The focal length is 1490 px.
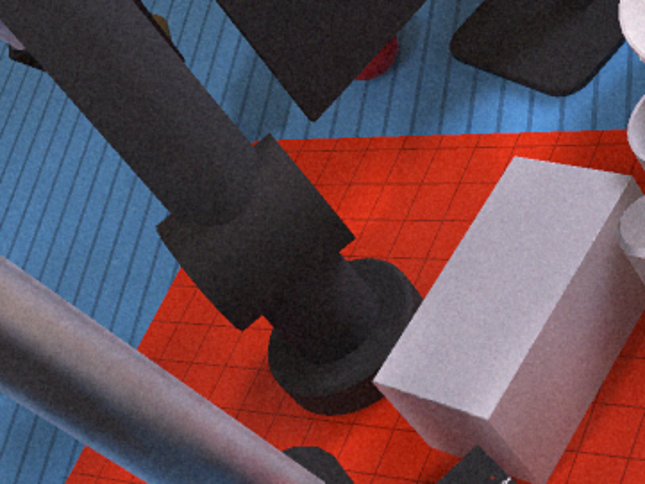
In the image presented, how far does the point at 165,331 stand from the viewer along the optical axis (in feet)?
4.292

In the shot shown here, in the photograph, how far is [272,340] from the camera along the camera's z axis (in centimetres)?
117.5

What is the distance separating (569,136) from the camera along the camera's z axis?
1.195m

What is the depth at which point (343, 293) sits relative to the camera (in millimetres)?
1097

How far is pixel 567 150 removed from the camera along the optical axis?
1.186m

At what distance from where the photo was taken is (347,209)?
128.2 centimetres

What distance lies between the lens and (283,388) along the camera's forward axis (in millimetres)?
1144

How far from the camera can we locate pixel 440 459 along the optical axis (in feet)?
3.477
